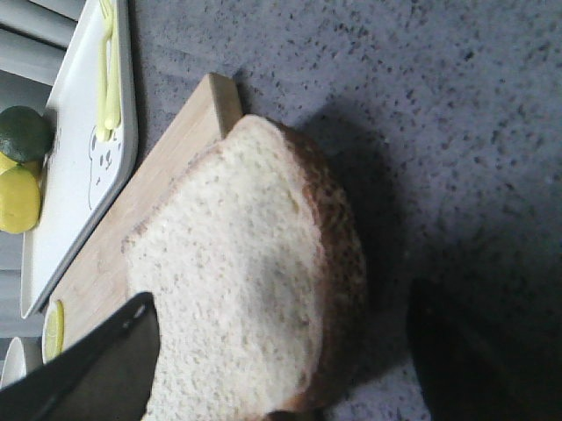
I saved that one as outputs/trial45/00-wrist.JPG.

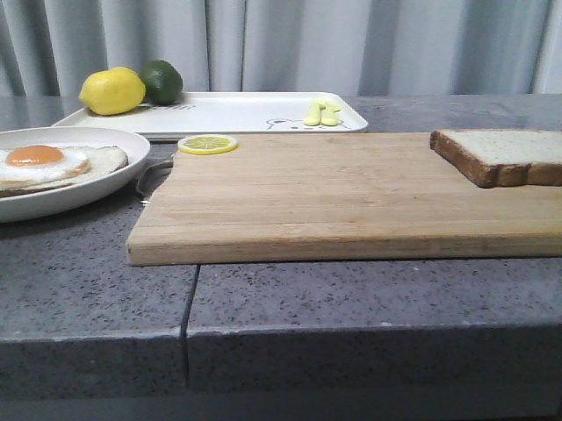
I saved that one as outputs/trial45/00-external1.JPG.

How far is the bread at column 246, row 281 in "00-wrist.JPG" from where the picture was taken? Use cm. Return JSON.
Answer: {"answer_cm": 14.3}
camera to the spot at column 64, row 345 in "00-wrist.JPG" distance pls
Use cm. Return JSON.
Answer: {"answer_cm": 35.8}
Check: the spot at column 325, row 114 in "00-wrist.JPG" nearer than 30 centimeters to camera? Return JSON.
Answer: {"answer": true}
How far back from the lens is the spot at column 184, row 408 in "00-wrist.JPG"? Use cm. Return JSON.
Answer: {"answer_cm": 16.1}
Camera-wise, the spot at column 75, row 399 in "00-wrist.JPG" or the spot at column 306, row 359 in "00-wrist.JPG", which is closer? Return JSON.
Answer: {"answer": "spot at column 75, row 399 in \"00-wrist.JPG\""}
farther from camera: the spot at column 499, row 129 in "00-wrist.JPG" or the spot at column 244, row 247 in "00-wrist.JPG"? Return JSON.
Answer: {"answer": "spot at column 244, row 247 in \"00-wrist.JPG\""}
